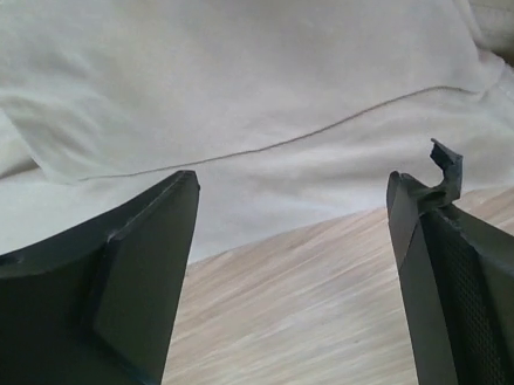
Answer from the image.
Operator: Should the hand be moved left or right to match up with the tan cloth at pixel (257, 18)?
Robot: Left.
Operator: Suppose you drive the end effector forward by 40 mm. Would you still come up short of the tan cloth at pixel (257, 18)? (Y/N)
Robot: Y
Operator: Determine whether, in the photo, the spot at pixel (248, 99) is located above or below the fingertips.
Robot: Above.
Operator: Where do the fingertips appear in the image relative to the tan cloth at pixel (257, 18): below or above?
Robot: Below.
